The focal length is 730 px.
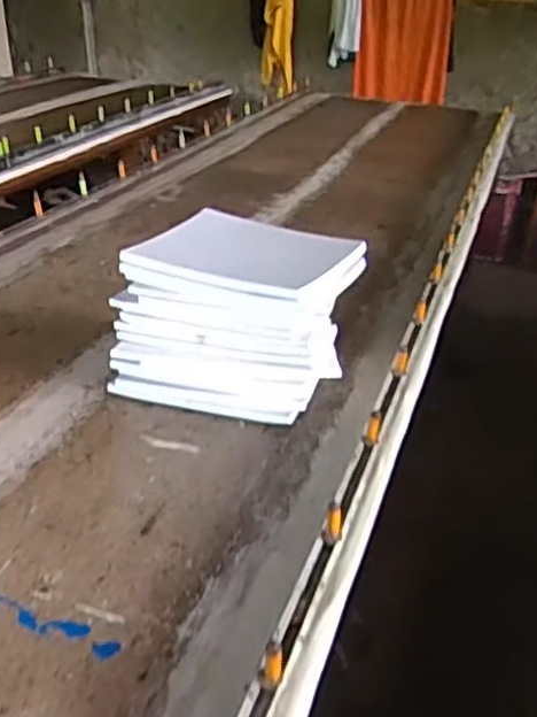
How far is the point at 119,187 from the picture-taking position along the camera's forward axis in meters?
1.88

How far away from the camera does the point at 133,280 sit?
0.99 m

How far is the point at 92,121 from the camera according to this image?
2.51m

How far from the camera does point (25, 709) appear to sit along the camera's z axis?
600 mm

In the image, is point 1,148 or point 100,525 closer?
point 100,525

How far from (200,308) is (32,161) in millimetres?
1404

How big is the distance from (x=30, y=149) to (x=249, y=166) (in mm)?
646

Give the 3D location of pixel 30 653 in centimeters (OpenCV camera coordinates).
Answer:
(-21.8, 26.9, 65.2)

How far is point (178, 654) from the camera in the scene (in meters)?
0.66

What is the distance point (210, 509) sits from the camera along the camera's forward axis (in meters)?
0.84

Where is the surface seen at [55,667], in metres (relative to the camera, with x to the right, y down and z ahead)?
(-0.191, 0.276, 0.639)

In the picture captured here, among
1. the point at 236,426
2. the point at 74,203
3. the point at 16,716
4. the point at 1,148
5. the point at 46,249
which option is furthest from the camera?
the point at 1,148

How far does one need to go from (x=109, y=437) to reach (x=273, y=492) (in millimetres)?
241

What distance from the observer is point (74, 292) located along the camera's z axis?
1337 mm

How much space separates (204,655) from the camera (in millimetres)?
661

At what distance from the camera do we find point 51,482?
2.855 ft

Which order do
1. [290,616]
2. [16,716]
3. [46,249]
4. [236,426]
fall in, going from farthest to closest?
[46,249]
[236,426]
[290,616]
[16,716]

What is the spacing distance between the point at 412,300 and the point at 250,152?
3.914 ft

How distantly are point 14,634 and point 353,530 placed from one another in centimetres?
36.4

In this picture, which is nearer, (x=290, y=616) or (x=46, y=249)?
(x=290, y=616)

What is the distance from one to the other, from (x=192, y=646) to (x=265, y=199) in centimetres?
148.9

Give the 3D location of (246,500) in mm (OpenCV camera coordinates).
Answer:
(-26, 167, 854)

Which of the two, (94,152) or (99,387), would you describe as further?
(94,152)
